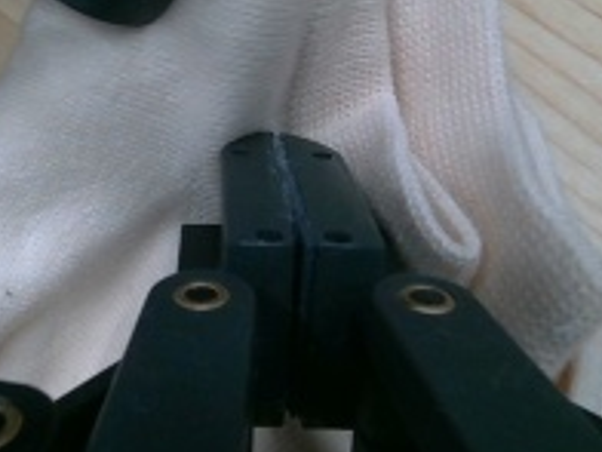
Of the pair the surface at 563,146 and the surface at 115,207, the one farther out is the surface at 563,146.
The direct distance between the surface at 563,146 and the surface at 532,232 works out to 50 mm.
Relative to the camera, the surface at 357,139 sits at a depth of 93 mm.
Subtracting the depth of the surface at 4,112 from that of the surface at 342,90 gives 21 mm.
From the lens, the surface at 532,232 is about 84 mm away.
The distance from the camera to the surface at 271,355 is 74 mm.
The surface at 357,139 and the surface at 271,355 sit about 34 mm from each other.
